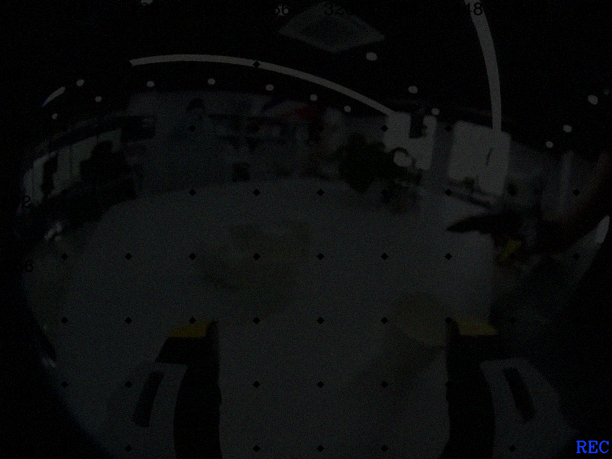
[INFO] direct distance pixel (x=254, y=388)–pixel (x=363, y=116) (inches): 265.9
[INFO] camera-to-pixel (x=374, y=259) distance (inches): 17.1
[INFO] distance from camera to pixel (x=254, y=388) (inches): 6.0
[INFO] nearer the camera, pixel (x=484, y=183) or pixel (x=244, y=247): pixel (x=244, y=247)
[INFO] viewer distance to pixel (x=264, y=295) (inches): 10.2
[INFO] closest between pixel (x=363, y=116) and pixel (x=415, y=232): pixel (x=415, y=232)
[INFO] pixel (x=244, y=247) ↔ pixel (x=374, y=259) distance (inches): 10.6
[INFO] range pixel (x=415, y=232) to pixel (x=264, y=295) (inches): 20.7
